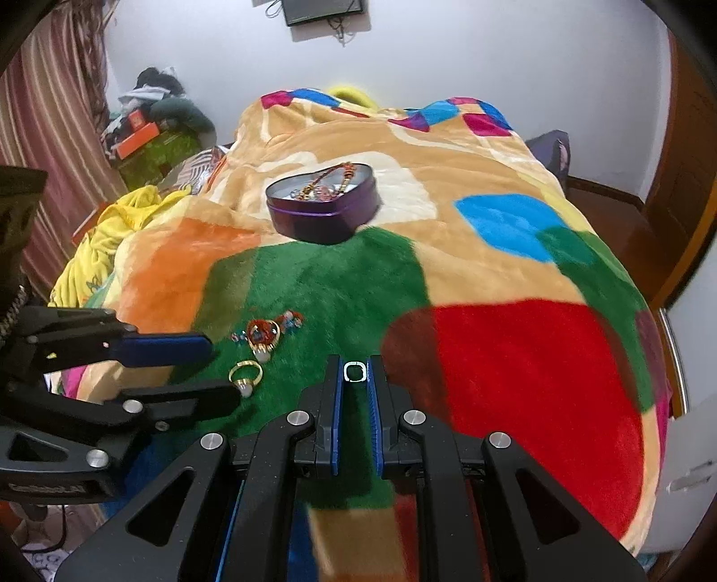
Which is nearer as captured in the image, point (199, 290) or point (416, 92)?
point (199, 290)

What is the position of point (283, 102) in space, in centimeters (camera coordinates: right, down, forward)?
(-16.9, -49.8, 56.9)

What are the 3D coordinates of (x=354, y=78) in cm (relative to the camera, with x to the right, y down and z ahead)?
(2.4, -115.0, 112.3)

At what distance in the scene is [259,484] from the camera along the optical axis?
0.171ft

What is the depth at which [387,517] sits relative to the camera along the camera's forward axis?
8.4cm

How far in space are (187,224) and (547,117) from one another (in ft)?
5.640

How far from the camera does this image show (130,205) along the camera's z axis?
1.777ft

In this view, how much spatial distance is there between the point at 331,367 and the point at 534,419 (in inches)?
3.69

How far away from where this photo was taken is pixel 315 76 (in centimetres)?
113.8

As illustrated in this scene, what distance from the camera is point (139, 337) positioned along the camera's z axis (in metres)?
0.110

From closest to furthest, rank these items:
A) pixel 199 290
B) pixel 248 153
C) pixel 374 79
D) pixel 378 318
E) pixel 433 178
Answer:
pixel 378 318 → pixel 199 290 → pixel 433 178 → pixel 248 153 → pixel 374 79

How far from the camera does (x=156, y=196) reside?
636mm

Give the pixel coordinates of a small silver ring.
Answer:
(355, 372)

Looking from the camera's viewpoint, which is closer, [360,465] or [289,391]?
[360,465]

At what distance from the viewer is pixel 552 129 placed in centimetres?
102.2

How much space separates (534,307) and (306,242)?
0.168m

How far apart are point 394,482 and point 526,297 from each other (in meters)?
0.117

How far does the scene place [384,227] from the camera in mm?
206
